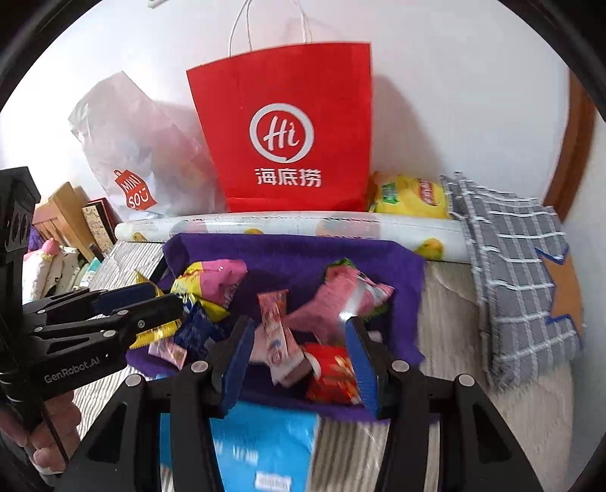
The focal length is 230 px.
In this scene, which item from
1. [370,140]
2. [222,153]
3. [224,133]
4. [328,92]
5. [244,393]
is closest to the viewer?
[244,393]

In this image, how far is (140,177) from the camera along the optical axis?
11.87 inches

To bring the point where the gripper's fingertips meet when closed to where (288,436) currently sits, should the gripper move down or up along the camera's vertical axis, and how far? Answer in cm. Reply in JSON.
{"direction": "down", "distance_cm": 9.1}

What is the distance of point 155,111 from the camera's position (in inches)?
10.26

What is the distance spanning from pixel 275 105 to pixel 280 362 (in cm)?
27.8

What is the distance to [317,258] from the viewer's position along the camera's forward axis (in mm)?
310

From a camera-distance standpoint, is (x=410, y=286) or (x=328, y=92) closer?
(x=328, y=92)

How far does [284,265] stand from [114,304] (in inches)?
8.58

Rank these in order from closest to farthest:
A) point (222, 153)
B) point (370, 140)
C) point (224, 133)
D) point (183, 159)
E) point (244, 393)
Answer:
1. point (244, 393)
2. point (370, 140)
3. point (224, 133)
4. point (222, 153)
5. point (183, 159)

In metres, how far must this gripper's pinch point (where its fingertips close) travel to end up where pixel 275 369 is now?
0.087

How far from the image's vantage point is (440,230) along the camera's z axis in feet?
0.911

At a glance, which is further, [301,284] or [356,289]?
[301,284]

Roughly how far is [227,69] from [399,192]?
1.006ft

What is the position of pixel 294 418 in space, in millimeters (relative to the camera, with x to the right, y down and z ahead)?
(-4, 117, 149)

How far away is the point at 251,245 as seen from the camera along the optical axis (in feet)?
1.056

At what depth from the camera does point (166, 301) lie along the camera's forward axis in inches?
5.42

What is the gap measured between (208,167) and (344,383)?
1.262ft

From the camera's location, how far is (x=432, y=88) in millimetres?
249

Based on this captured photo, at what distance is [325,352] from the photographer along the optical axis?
0.179 metres

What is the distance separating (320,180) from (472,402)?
297mm

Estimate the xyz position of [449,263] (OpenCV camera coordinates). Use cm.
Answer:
(22.3, 0.1, 29.7)

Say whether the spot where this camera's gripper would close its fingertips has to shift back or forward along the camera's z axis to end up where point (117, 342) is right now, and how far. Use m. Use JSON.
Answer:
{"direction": "back", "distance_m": 0.050}

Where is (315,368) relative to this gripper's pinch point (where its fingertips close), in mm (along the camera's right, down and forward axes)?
(12, 48, 45)

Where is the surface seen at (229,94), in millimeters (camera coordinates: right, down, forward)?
(-87, -210, 224)

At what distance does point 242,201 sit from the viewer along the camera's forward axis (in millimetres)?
364

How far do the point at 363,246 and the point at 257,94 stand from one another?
23.4 cm
